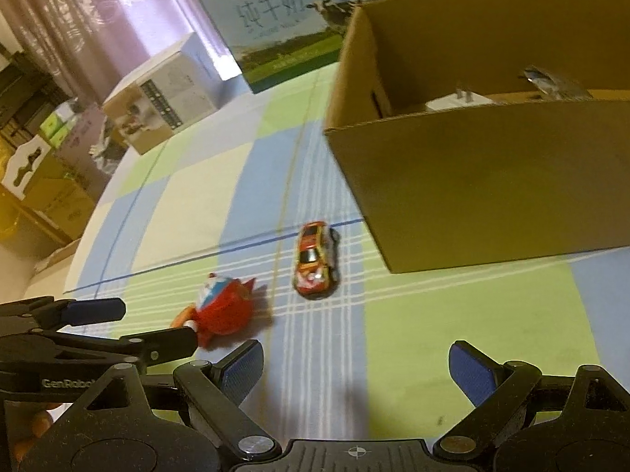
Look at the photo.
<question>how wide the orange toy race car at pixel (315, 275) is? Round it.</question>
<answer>Approximately 3 cm</answer>
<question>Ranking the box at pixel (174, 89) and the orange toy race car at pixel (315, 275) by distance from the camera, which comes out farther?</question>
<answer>The box</answer>
